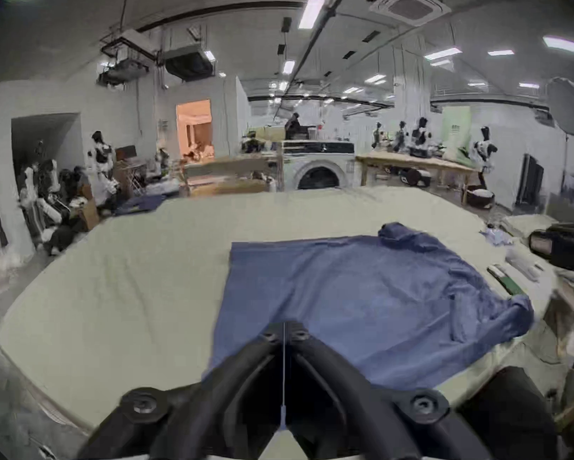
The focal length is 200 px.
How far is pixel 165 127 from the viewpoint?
16.338ft

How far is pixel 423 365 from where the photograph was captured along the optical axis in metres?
0.215

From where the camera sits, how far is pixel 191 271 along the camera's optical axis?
442mm

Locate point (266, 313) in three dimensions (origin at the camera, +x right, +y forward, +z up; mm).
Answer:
(-35, 333, -146)

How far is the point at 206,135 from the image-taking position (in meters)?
5.598

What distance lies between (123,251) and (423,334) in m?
0.813

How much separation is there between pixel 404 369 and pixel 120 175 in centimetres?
506.0

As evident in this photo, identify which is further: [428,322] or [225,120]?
[225,120]

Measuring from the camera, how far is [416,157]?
194.9 centimetres

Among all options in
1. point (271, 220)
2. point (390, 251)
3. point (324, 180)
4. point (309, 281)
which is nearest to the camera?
point (309, 281)

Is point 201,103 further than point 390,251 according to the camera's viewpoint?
Yes

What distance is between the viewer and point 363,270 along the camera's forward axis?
1.431 feet

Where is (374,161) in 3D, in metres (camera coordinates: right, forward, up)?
(0.715, 1.496, 0.559)

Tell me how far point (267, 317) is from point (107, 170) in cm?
390.7

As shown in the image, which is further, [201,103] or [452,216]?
[201,103]

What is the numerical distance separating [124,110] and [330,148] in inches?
232.74

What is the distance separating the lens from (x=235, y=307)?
0.343m

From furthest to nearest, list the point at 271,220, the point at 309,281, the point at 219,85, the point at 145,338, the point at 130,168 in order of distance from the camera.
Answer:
1. the point at 219,85
2. the point at 130,168
3. the point at 271,220
4. the point at 309,281
5. the point at 145,338

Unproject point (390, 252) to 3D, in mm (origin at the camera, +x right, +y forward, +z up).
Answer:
(280, 495, -61)

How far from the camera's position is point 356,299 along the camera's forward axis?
0.358 meters

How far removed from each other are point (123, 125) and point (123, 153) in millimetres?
1055

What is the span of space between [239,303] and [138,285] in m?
0.262

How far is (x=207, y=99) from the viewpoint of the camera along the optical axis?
498.8 cm
